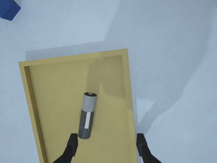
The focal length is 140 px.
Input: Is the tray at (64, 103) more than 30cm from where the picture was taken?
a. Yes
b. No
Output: b
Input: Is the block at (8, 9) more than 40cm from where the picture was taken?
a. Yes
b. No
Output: b
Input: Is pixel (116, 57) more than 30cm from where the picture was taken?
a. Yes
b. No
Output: b
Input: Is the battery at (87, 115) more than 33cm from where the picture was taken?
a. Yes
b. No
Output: b
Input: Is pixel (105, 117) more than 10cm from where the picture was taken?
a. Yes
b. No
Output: a
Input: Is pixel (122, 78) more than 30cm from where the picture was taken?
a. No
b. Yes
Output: a
